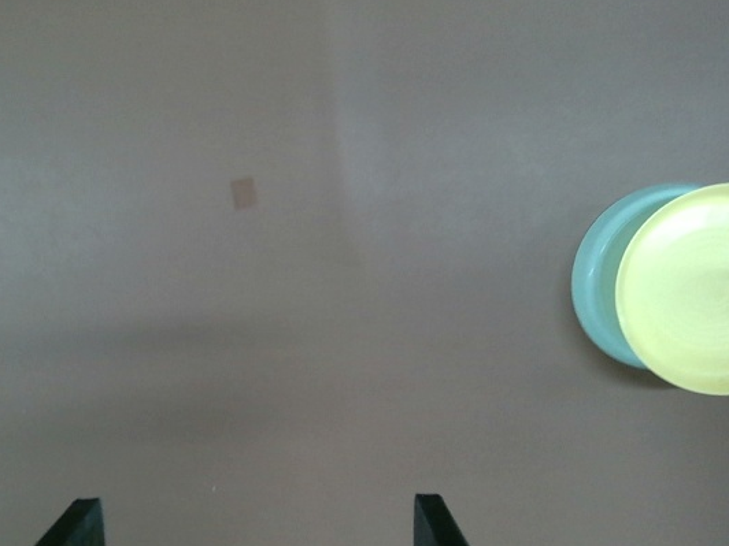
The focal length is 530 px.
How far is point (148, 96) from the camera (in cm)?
52.8
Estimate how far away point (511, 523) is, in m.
0.552
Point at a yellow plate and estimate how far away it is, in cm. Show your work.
Position in the image: (672, 279)
Edges: (672, 201), (672, 382)
Apparent size = 382 - 201 = 181 px
Real size ~ 15.0 cm
Distance = focal length * real size / apparent size = 530 * 15.0 / 181 = 43.9 cm
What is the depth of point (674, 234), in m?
0.430
